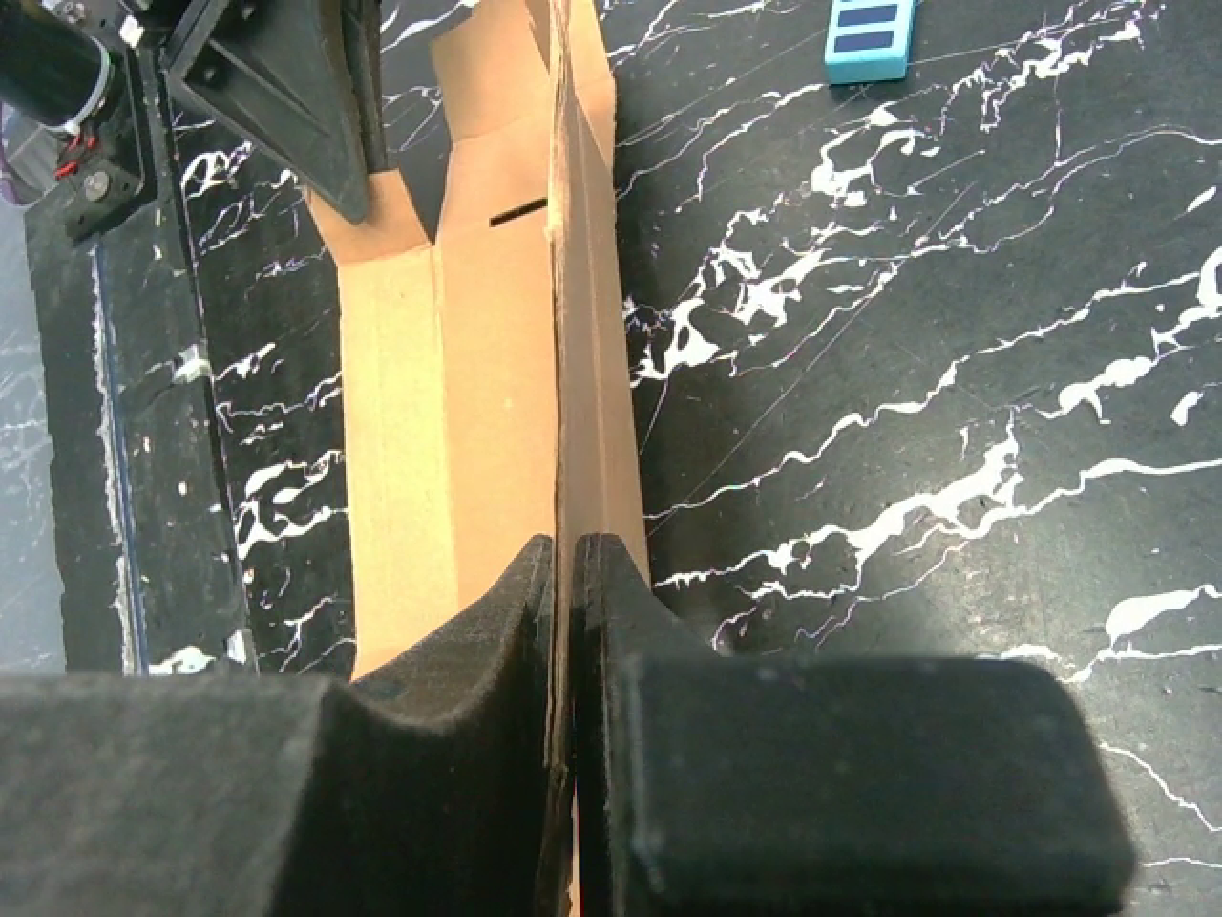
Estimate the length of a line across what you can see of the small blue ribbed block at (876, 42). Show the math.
Physical size ≈ 3.0 cm
Opposite edges: (827, 42), (909, 42)
Size in the image = 909 - 827 = 82 px
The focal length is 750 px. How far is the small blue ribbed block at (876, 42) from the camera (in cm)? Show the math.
Distance = focal length × physical size / size in the image = 750 × 3.0 / 82 = 27.4 cm
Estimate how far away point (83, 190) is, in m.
0.463
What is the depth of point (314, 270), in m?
0.381
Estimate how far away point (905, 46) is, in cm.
27.2
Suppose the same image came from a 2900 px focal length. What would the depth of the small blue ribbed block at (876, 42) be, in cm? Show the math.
Distance = focal length × physical size / size in the image = 2900 × 3.0 / 82 = 106.1 cm
